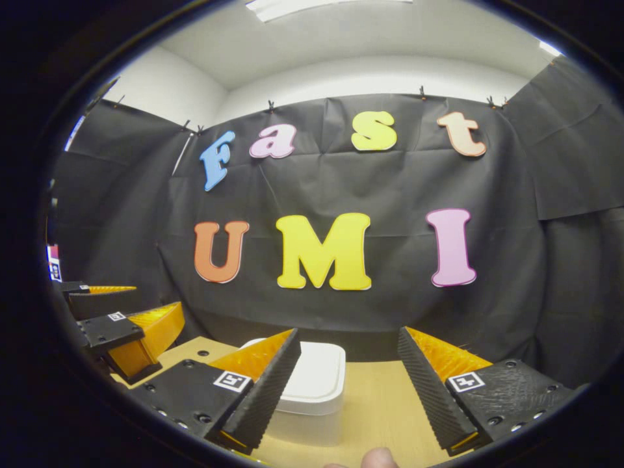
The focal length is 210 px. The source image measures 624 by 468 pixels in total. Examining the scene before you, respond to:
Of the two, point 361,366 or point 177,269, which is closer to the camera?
point 361,366

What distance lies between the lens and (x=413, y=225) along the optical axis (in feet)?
2.117

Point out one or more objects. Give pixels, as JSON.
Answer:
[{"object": "bin", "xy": [314, 387]}]

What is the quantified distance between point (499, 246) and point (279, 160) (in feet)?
3.156

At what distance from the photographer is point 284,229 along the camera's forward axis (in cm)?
78.0

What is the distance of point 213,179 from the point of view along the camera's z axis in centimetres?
91.9

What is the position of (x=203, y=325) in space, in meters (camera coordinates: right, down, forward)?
(-0.543, 0.472, 0.794)

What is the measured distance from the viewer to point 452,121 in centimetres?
62.4

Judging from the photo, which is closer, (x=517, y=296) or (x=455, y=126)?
(x=517, y=296)

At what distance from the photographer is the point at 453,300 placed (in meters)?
0.549

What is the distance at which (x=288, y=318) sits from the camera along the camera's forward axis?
27.85 inches

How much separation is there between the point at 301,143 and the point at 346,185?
320 millimetres

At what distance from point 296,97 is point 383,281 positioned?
1.172 m

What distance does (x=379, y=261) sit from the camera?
26.03 inches

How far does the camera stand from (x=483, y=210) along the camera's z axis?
544 mm

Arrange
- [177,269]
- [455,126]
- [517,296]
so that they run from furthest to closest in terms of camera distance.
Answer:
1. [177,269]
2. [455,126]
3. [517,296]

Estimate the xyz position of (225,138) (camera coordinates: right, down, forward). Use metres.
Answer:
(-0.506, -0.594, 0.961)

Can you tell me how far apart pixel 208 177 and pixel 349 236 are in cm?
78.9
